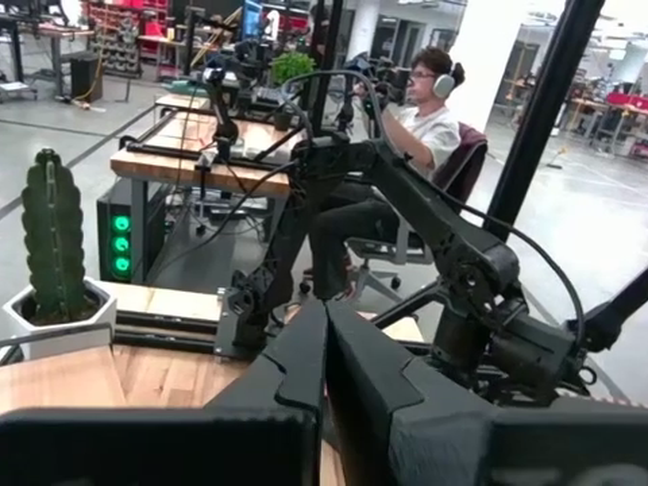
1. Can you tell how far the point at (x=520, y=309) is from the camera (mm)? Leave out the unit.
501
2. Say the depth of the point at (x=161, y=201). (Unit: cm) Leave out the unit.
231.8
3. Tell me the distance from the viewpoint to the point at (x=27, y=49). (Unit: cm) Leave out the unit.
558.9
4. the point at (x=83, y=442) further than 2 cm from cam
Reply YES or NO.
YES
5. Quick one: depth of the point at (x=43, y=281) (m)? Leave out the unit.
0.562
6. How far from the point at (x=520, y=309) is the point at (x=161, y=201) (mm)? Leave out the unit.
2146
